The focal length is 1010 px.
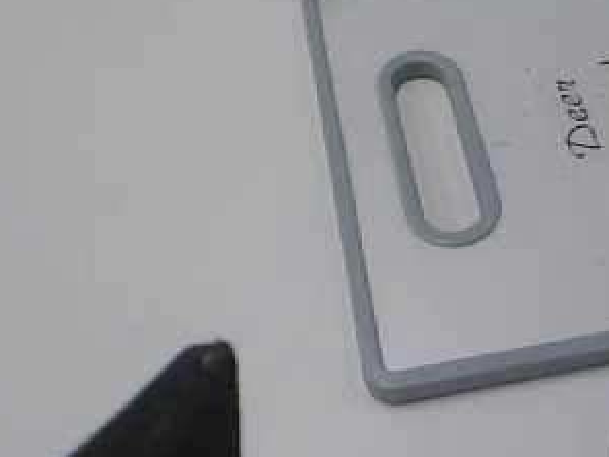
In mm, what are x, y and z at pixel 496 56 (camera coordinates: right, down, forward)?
(91, -81, 468)

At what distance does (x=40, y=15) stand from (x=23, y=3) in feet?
0.05

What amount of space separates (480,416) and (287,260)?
0.340 feet

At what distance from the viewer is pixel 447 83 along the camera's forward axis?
0.46 m

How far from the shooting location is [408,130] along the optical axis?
1.484ft

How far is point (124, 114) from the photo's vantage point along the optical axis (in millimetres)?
482

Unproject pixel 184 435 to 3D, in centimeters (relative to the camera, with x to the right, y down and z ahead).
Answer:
(-1.1, 1.9, 9.9)

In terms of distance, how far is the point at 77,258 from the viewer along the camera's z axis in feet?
1.44

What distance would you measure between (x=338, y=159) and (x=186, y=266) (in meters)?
0.08

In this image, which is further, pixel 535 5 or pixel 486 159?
pixel 535 5

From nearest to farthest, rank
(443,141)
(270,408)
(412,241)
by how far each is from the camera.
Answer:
(270,408)
(412,241)
(443,141)

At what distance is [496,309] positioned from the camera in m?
0.39

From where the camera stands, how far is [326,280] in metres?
0.41

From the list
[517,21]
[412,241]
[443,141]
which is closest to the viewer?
[412,241]

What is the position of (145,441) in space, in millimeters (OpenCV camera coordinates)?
(-14, 19, 97)

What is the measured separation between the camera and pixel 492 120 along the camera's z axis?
17.57 inches

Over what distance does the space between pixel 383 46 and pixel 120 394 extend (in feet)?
0.66

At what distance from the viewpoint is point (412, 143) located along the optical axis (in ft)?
1.47

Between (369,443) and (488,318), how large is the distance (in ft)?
0.22

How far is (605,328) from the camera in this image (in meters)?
0.38

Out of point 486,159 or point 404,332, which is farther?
point 486,159

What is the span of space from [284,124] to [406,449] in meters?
0.17
